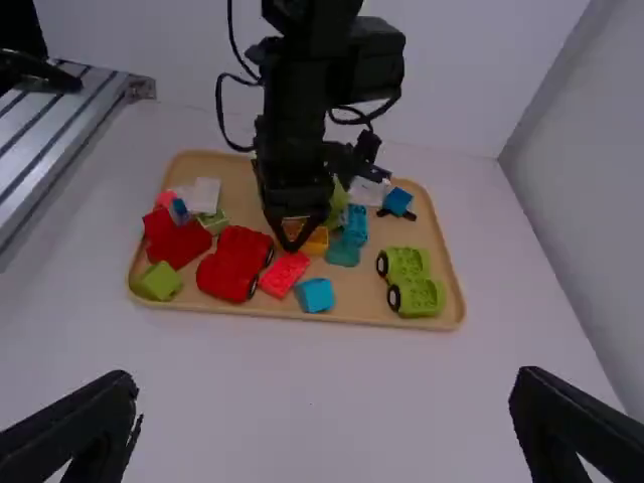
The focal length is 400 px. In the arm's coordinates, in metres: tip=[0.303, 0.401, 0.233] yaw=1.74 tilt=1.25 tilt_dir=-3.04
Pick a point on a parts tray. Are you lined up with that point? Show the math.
Parts tray: pixel (362, 292)
Going straight down, the gripper lands: below the image
Error right in the image ≈ 0.097 m
Error up in the image ≈ 0.247 m
Image right, in the arm's axes = (cos(yaw), sin(yaw)) = (cos(1.74), sin(1.74)) = (-0.168, 0.986)
Image up, in the arm's axes = (-sin(yaw), cos(yaw)) = (-0.986, -0.168)
Move = error right * image right + error up * image up = 0.097 * (-0.168, 0.986) + 0.247 * (-0.986, -0.168) = (-0.260, 0.054) m
Target = tip + move = (0.303, 0.401) + (-0.260, 0.054) = (0.043, 0.455) m
Length of the move = sqrt((-0.260)^2 + 0.054^2) = 0.266 m
Lined up (within 0.02 m)? 0.266 >= 0.02, so no
